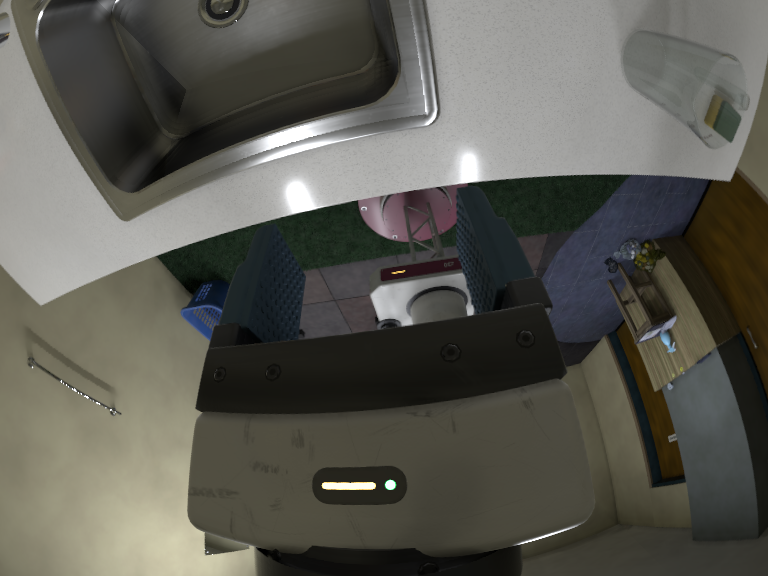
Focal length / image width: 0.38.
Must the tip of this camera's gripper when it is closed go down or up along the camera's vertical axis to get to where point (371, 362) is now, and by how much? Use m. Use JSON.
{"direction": "down", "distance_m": 0.040}

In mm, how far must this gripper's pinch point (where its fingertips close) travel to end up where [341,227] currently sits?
1488

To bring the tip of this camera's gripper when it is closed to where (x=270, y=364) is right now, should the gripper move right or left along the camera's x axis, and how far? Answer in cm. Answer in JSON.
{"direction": "left", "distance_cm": 2.3}

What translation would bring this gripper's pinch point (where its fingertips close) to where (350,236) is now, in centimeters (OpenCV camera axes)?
(-18.3, -26.6, 149.3)

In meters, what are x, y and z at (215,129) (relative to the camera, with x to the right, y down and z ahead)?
(-0.280, -0.263, 0.380)

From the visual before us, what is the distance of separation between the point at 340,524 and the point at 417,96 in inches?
13.89

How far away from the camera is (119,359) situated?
1.163 metres

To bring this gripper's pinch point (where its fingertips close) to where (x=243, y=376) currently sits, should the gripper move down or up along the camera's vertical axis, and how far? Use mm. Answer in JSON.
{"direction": "down", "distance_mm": 46}

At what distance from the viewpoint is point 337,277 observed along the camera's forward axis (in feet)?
6.206

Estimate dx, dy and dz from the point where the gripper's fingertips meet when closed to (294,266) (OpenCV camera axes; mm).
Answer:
(-36, 13, 3)

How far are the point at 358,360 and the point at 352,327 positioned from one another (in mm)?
2354

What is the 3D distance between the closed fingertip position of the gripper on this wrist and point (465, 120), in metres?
0.269

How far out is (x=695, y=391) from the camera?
1.242 m

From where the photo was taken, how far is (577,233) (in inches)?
65.36

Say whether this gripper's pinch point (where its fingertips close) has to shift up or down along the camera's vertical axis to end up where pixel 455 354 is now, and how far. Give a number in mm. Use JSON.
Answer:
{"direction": "down", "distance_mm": 38}

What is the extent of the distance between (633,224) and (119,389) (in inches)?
139.62

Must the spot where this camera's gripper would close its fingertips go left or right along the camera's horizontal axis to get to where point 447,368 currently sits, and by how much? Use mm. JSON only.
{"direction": "right", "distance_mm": 19}

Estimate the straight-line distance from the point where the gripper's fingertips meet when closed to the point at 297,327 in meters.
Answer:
0.053

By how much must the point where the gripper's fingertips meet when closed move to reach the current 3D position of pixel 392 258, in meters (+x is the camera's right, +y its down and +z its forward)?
(0.058, -0.157, 1.653)

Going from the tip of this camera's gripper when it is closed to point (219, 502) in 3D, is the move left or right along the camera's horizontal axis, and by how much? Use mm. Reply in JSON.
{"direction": "left", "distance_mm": 32}
